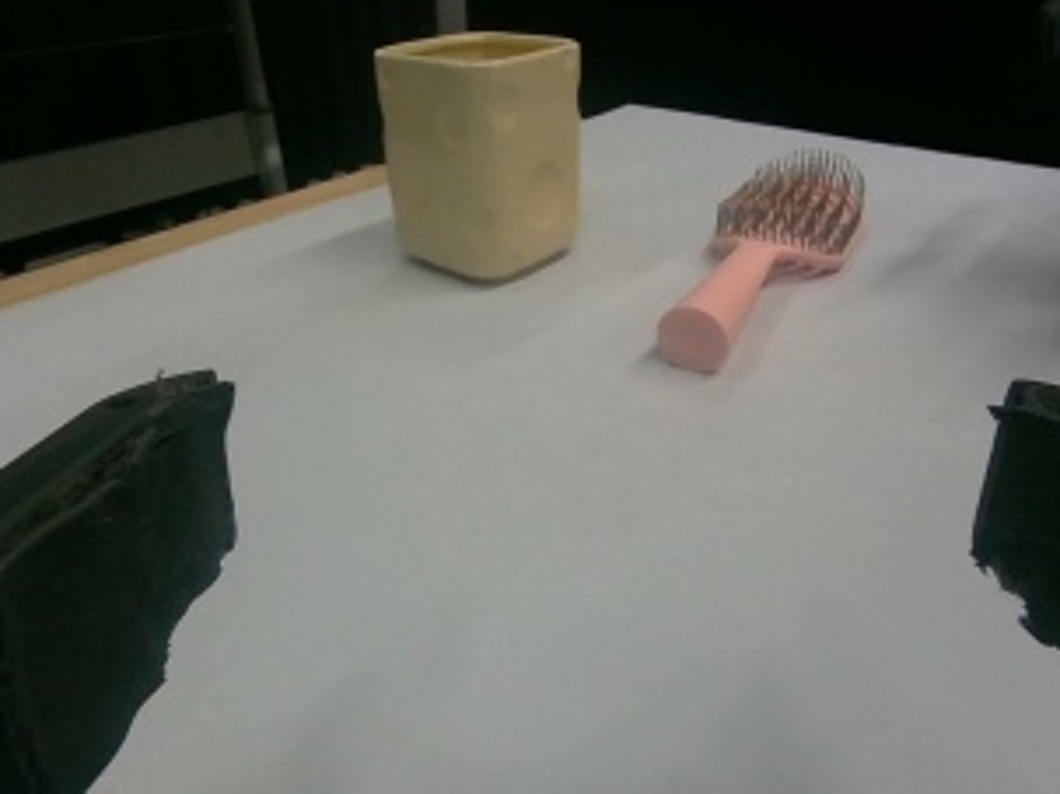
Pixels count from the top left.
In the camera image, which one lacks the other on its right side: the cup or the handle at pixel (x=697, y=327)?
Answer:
the handle
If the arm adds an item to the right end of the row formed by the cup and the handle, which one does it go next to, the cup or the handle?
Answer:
the handle
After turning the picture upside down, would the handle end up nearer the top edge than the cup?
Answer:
yes
